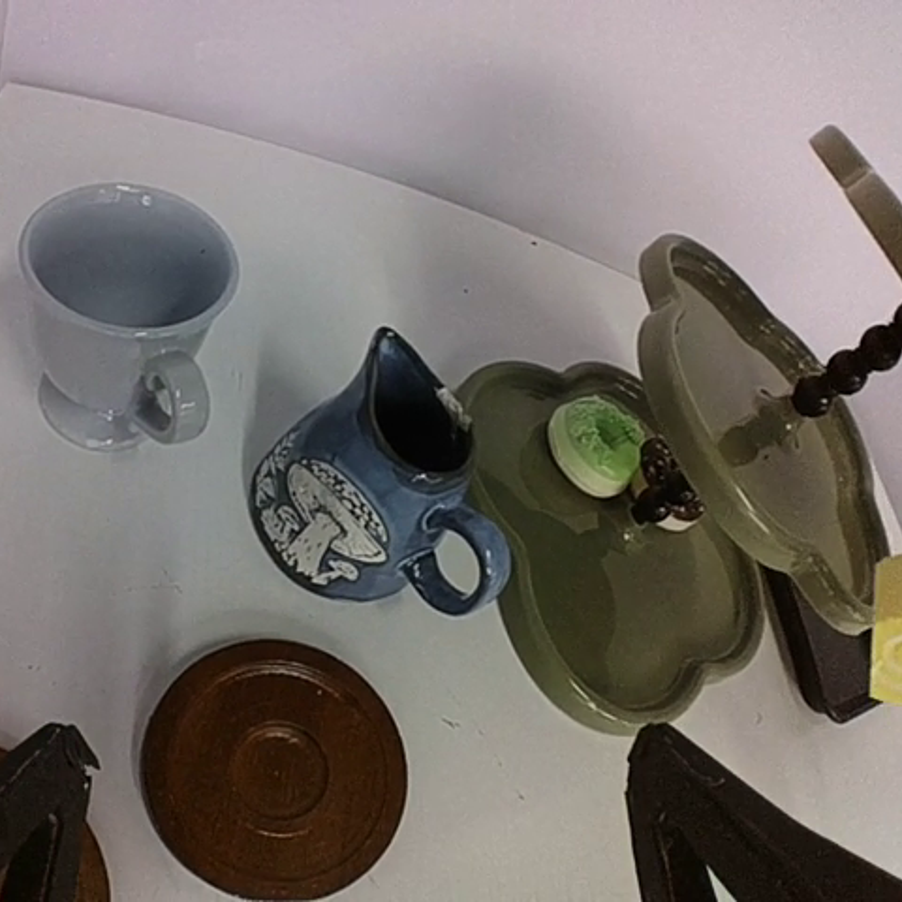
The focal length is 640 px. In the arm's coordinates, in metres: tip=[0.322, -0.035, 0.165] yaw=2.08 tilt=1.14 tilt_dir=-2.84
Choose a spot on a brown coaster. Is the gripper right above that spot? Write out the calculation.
Brown coaster: at (273, 756)
Spot straight below the gripper: (187, 810)
Error right in the picture ≈ 0.033 m
Error up in the picture ≈ 0.026 m
Picture right, in the arm's axes = (cos(yaw), sin(yaw)) = (cos(2.08), sin(2.08)) = (-0.487, 0.873)
Picture up, in the arm's axes = (-sin(yaw), cos(yaw)) = (-0.873, -0.487)
Move = error right × picture right + error up × picture up = 0.033 × (-0.487, 0.873) + 0.026 × (-0.873, -0.487) = (-0.039, 0.016) m
New position = tip + move = (0.322, -0.035) + (-0.039, 0.016) = (0.283, -0.019) m
Length of the move = √((-0.039)² + 0.016²) = 0.042 m
Lined up (within 0.02 m)? 0.042 ≥ 0.02, so no
